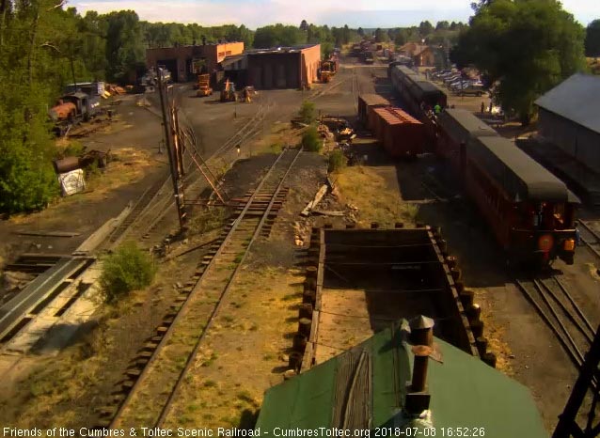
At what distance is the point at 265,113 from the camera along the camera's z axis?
42562mm

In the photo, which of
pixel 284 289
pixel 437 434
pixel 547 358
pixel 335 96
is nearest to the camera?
pixel 437 434

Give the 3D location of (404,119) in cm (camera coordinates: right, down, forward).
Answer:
(546, -517, 2795)

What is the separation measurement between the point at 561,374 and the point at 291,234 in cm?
858

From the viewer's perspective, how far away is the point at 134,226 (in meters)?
18.8

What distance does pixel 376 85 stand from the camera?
62.0 meters

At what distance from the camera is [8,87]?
22734mm

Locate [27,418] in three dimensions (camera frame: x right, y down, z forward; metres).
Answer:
(-4.61, 3.39, 9.09)

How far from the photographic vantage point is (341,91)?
56188 millimetres

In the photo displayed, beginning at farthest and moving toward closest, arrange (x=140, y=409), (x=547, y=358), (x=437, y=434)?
(x=547, y=358) > (x=140, y=409) > (x=437, y=434)

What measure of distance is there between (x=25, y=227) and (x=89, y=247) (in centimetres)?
376

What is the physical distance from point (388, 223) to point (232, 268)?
6.43 m

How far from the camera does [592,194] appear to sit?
68.3ft

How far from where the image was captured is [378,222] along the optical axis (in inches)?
727

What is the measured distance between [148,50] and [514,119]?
1698 inches

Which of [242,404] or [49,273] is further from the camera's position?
[49,273]

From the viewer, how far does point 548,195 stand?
14156 mm

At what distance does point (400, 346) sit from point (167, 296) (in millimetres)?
8140

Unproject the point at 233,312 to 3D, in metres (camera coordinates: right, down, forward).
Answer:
(-1.48, 2.10, 12.02)

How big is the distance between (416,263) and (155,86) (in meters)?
51.5

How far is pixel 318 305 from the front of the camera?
11.4m

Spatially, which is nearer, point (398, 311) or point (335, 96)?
point (398, 311)

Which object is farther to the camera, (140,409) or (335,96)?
(335,96)
